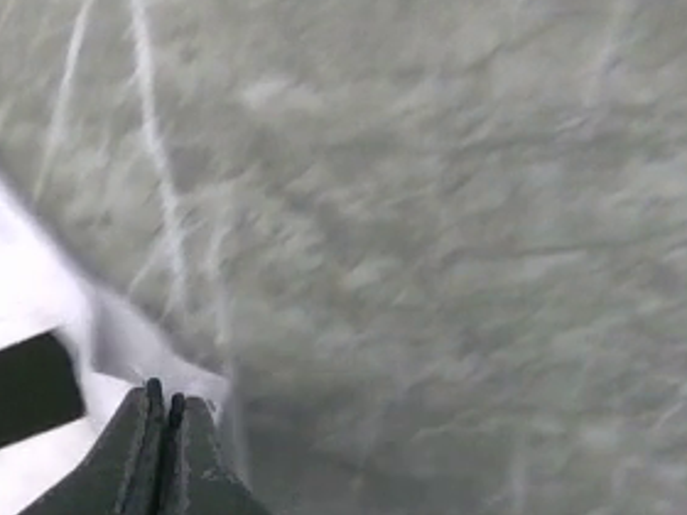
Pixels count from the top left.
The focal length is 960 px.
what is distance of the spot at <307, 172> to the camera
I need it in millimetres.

228 millimetres

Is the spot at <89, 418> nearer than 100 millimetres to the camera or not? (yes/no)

no

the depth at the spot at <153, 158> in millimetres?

219 millimetres

